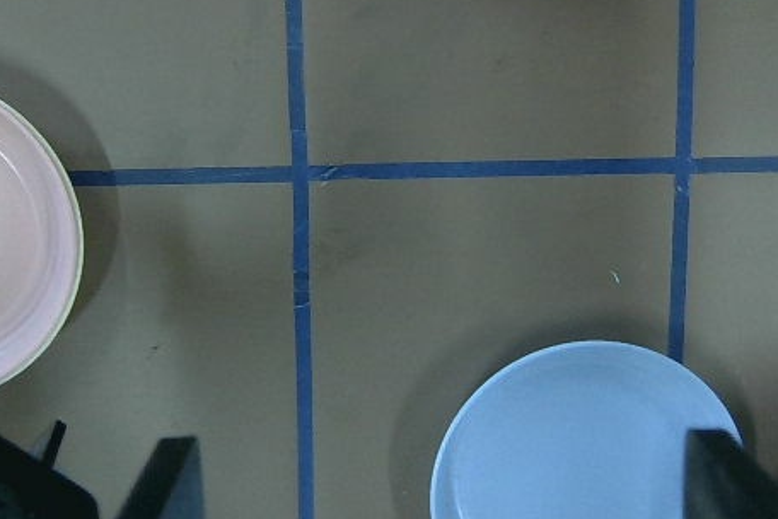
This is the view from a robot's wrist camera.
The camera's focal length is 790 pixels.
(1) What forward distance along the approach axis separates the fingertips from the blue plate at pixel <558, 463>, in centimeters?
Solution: About 33.9 cm
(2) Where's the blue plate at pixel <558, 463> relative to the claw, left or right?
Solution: Right
